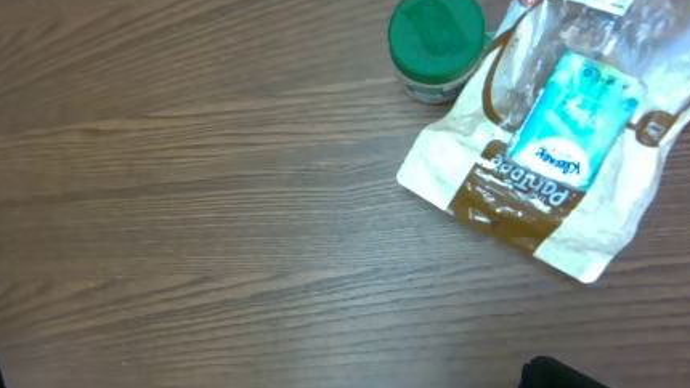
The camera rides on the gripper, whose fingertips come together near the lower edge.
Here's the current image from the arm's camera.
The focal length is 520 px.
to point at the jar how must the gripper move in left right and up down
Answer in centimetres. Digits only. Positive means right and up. [+11.2, +2.8]
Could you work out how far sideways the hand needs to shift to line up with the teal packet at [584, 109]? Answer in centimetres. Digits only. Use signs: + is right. +18.6
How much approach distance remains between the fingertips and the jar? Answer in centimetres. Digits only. 30.0
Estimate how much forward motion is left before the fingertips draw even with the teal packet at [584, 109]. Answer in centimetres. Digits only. 23.2
